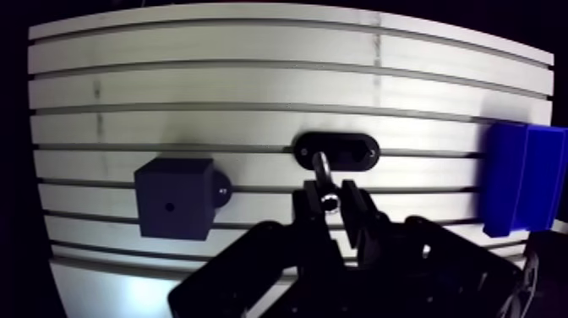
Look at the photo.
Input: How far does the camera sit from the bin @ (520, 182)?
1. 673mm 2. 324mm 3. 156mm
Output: 2
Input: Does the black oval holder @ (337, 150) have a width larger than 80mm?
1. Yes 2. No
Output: 2
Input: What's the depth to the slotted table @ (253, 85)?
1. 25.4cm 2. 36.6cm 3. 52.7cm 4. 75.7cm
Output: 2
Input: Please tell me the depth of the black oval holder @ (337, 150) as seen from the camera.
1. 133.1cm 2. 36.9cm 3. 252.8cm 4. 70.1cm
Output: 2
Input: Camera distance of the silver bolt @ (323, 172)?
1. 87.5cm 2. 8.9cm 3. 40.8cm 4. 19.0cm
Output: 4
